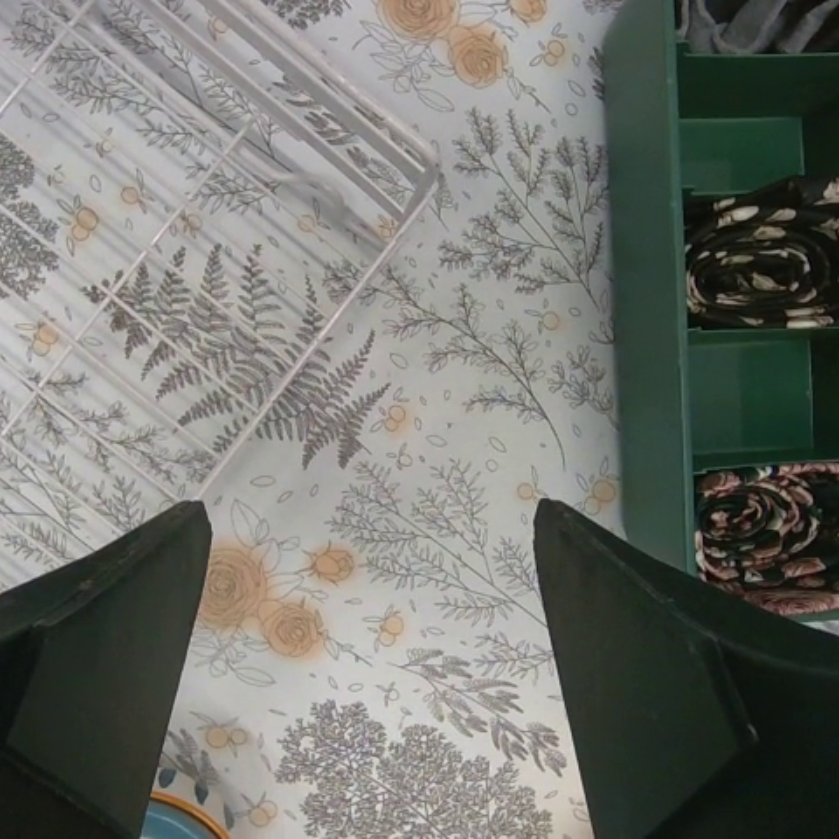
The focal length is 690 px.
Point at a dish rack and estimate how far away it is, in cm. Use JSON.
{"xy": [105, 217], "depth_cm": 33.8}
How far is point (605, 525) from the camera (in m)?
0.36
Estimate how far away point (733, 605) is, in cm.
8.8
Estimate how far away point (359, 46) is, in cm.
34.6
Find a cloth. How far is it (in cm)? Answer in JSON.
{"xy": [801, 252], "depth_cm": 32.3}
